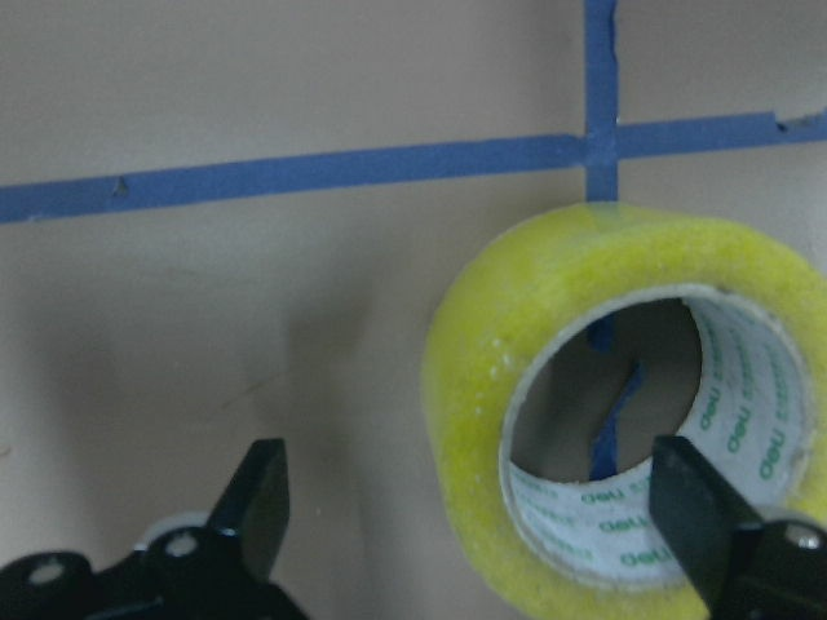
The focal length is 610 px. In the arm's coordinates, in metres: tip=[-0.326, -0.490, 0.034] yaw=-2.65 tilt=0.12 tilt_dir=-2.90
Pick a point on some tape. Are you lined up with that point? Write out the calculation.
Tape: at (566, 549)
Where the gripper would land: (467, 454)
Gap right in the image ≈ 0.025 m
Gap up in the image ≈ -0.026 m
Image right, in the arm's axes = (cos(yaw), sin(yaw)) = (cos(-2.65), sin(-2.65)) = (-0.882, -0.472)
Image up, in the arm's axes = (-sin(yaw), cos(yaw)) = (0.472, -0.882)
Move = gap right × image right + gap up × image up = 0.025 × (-0.882, -0.472) + (-0.026) × (0.472, -0.882) = (-0.034, 0.011) m
New position = tip + move = (-0.326, -0.490) + (-0.034, 0.011) = (-0.360, -0.479) m
Distance to move = √((-0.034)² + 0.011²) = 0.036 m
Lined up (within 0.02 m)? 0.036 ≥ 0.02, so no
